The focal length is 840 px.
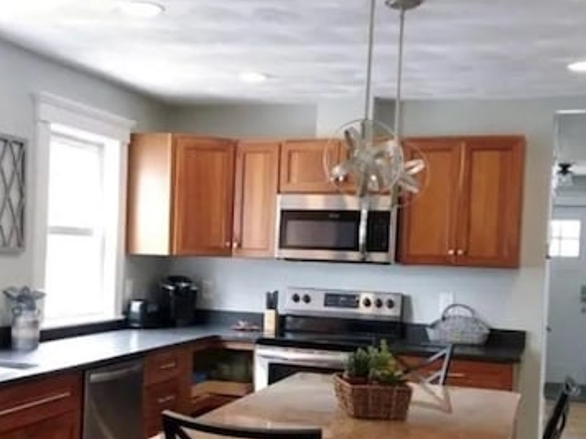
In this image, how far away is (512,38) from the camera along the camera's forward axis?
3536 millimetres

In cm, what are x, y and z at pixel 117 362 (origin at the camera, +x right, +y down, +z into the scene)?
(-78, 63, 366)

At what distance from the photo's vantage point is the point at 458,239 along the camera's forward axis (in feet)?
15.3

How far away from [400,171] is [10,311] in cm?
198

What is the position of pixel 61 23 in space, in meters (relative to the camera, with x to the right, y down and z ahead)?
(-0.96, -0.81, 3.50)

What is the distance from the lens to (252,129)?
5379 millimetres

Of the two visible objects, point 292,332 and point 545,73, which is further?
point 292,332

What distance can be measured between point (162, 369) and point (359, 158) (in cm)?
178

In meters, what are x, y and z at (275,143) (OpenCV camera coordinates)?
(-0.10, -0.44, 5.01)

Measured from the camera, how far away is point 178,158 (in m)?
4.94

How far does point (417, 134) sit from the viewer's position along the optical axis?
16.4 ft

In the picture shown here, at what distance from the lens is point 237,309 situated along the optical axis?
5337mm

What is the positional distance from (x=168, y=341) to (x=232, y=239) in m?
1.00

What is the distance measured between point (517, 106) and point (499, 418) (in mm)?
2580

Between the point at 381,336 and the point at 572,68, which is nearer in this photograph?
the point at 572,68

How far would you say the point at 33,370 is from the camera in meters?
3.12

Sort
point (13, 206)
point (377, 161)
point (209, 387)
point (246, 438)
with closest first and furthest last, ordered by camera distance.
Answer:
point (246, 438), point (377, 161), point (13, 206), point (209, 387)

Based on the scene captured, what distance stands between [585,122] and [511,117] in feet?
1.73

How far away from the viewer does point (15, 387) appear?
2963mm

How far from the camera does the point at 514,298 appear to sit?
15.8ft

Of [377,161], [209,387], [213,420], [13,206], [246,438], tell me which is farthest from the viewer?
[209,387]

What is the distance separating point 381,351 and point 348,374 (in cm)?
13

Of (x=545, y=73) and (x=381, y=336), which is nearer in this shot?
(x=545, y=73)
